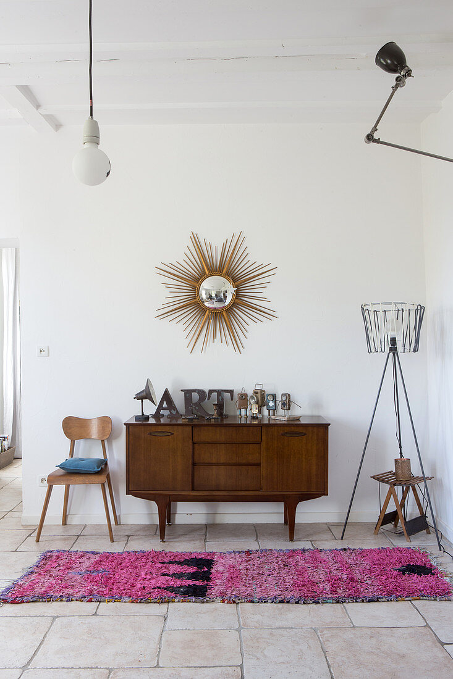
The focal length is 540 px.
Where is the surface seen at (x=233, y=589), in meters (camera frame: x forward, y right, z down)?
(2.78, 0.03, 1.28)

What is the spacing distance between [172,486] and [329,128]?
272 cm

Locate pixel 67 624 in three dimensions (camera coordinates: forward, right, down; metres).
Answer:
(2.48, -0.73, 1.31)

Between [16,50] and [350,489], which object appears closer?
[16,50]

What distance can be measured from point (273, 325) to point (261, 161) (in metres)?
1.19

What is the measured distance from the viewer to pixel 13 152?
13.8 feet

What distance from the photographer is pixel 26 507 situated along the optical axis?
385 cm

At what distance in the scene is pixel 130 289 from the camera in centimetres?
389

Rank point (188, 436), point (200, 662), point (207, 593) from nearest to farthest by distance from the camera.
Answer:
point (200, 662), point (207, 593), point (188, 436)

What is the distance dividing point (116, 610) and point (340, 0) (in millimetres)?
3072

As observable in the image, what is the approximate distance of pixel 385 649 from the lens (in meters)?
2.29

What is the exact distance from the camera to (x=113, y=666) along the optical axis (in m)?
2.16

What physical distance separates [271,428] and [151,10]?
2397 millimetres

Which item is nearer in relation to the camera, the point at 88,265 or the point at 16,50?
the point at 16,50

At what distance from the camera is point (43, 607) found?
264 centimetres

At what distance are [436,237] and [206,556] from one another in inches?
101

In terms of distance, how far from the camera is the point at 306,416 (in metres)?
3.83

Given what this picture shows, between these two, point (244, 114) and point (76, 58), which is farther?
point (244, 114)

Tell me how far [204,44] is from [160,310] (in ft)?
5.70

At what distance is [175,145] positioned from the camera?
12.8 feet

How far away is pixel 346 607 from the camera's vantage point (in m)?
2.63

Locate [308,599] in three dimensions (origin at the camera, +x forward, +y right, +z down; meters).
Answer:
(2.68, 0.40, 1.28)

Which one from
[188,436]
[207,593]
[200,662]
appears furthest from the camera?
[188,436]
